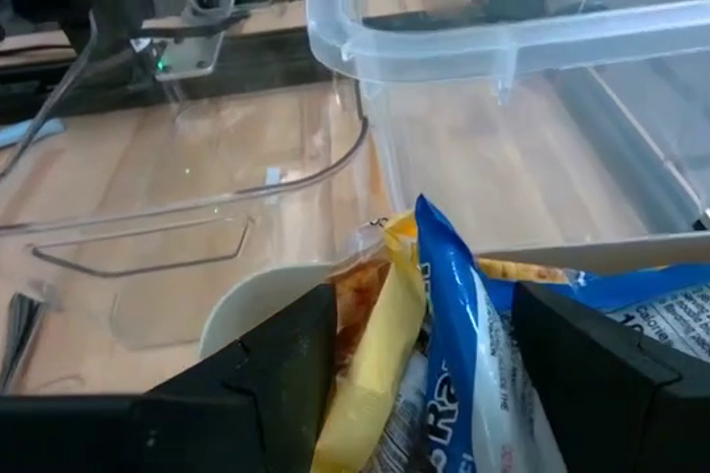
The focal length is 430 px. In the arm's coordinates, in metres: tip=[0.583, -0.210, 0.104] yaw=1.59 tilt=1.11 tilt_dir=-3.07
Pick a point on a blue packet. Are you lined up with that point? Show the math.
Blue packet: pixel (490, 435)
Where the gripper would land, going straight down: (435, 304)
Gap right in the image ≈ 0.007 m
Gap up in the image ≈ -0.036 m
Image right, in the arm's axes = (cos(yaw), sin(yaw)) = (cos(1.59), sin(1.59)) = (-0.019, 1.000)
Image up, in the arm's axes = (-sin(yaw), cos(yaw)) = (-1.000, -0.019)
Move = gap right × image right + gap up × image up = 0.007 × (-0.019, 1.000) + (-0.036) × (-1.000, -0.019) = (0.036, 0.008) m
New position = tip + move = (0.583, -0.210) + (0.036, 0.008) = (0.619, -0.202) m
Distance to move = √(0.036² + 0.008²) = 0.037 m
Lined up (within 0.02 m)? 0.037 ≥ 0.02, so no
